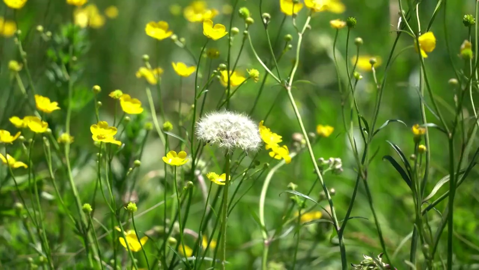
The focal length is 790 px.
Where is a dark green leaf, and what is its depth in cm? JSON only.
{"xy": [387, 124], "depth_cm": 49.4}
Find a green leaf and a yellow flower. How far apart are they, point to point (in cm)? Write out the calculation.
Green leaf: at (299, 195), depth: about 50.8 cm
Yellow flower: at (104, 133), depth: about 54.1 cm
Gap across the image: about 13.7 cm
Depth gap = 54.1 - 50.8 = 3.3 cm
Straight-line distance = sqrt(gap across the image^2 + depth gap^2) = sqrt(13.7^2 + 3.3^2) = 14.1 cm
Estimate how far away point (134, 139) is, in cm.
68.6
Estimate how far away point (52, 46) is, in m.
0.721
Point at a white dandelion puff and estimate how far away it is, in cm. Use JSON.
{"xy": [229, 131], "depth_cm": 52.0}
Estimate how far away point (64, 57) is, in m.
0.700
